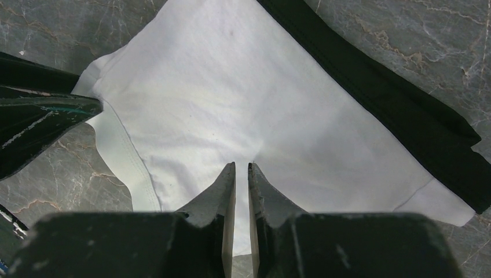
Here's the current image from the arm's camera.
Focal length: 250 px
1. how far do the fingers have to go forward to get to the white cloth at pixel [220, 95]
about 5.2 cm
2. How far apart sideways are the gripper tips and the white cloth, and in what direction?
left: 1.5 cm
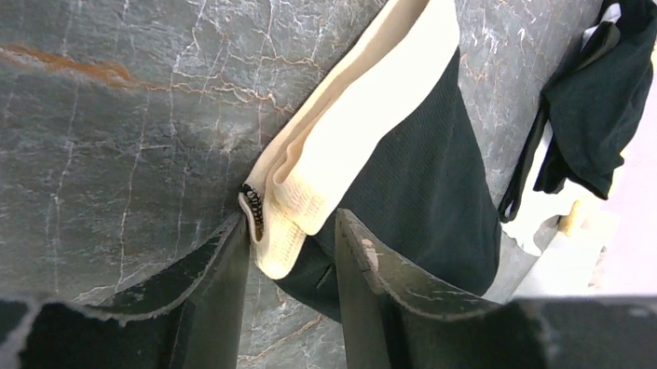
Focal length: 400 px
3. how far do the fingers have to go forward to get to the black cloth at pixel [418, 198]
about 4.4 cm
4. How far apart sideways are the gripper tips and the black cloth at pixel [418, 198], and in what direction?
right: 6.8 cm
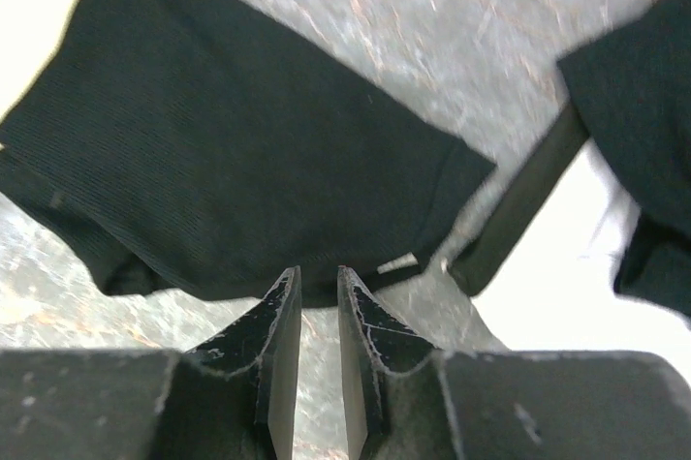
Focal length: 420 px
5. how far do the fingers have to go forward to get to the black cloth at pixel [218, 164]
about 6.7 cm
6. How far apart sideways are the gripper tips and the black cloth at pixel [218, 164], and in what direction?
left: 4.8 cm
